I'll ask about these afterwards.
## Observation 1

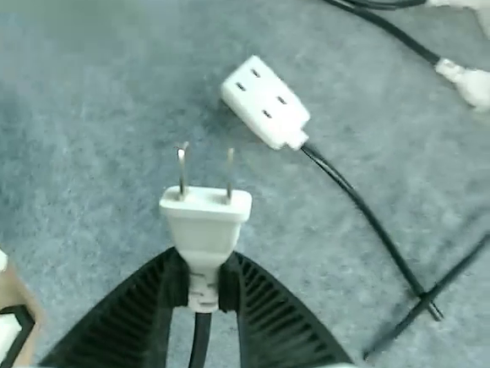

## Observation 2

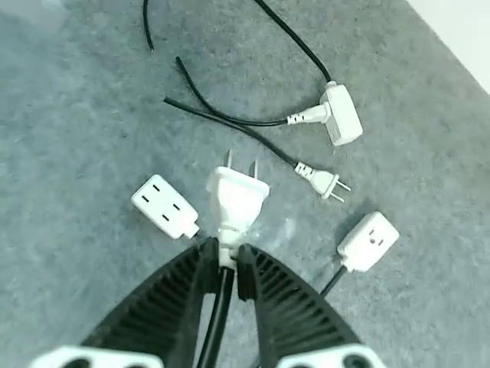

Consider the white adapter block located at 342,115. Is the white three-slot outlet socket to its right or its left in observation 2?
left

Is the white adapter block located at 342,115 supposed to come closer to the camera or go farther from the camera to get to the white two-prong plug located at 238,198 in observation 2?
closer

